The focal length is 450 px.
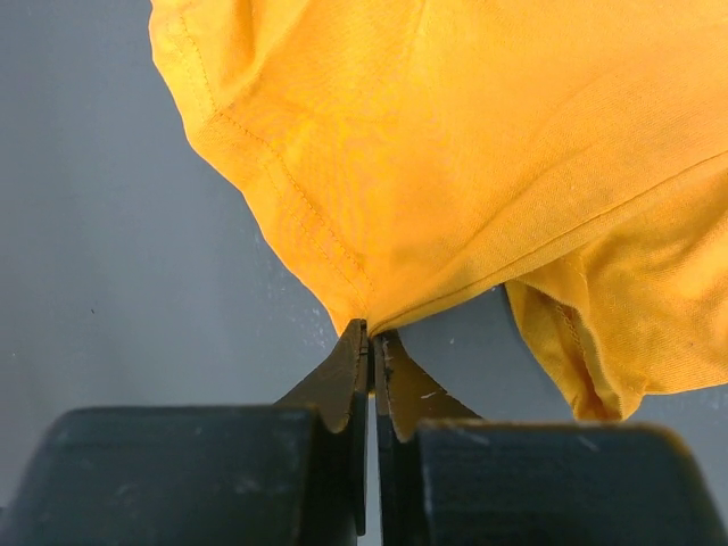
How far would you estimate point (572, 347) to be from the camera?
12.5cm

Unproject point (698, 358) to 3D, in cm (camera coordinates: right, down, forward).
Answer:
(8.7, 2.2, 11.6)

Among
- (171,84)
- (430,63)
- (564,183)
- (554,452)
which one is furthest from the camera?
(171,84)

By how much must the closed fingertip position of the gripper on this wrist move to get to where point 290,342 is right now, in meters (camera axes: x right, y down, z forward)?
(-0.032, 0.008, 0.023)

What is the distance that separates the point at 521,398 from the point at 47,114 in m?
0.222

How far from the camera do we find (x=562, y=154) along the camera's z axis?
0.104 metres

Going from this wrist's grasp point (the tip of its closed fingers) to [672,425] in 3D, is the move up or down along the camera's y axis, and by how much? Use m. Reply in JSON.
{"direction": "down", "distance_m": 0.028}

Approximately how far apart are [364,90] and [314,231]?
0.048 meters

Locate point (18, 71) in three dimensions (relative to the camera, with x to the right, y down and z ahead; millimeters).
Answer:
(-149, -86, 187)

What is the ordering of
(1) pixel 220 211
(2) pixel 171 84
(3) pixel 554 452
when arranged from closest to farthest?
1. (3) pixel 554 452
2. (2) pixel 171 84
3. (1) pixel 220 211

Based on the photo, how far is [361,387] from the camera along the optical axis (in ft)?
0.292

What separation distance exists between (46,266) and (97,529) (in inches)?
8.69

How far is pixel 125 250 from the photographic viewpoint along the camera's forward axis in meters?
0.188

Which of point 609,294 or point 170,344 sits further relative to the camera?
point 170,344

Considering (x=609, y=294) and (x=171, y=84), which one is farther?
(x=171, y=84)

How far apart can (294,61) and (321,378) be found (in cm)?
9.8

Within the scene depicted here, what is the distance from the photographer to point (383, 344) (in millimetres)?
117

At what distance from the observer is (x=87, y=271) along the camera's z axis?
19.7 cm

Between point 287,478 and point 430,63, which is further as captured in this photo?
point 430,63

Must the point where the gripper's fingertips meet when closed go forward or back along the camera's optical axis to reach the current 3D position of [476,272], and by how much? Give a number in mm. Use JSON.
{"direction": "back", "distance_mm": 36}

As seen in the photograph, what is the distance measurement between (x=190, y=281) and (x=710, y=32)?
0.593 feet

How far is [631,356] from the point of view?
120 mm

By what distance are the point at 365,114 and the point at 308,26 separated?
3.0 cm

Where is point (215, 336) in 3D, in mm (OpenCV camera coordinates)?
(-63, 26, 182)

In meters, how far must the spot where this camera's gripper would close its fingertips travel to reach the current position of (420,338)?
0.018

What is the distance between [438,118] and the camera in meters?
0.125

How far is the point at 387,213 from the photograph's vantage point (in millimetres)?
140
